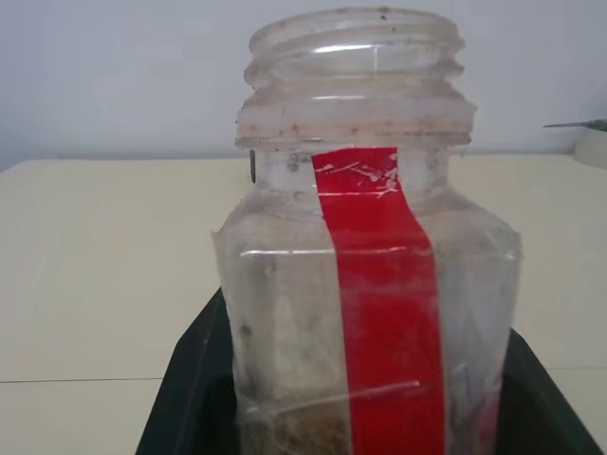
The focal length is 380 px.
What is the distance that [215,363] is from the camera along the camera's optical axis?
0.064 m

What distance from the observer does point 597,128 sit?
1.688 ft

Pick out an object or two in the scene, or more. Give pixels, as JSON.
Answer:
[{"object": "bottle", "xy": [370, 284]}]

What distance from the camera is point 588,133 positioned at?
0.512 m

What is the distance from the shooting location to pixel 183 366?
0.063 metres

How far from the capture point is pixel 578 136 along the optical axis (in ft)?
1.820

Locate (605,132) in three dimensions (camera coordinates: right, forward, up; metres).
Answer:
(0.404, 0.492, 0.128)

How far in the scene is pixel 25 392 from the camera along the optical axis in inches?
7.46

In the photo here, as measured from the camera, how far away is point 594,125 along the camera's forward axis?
21.18 inches

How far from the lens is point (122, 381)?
19.5cm

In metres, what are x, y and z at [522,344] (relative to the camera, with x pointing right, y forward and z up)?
(0.043, 0.072, -0.023)
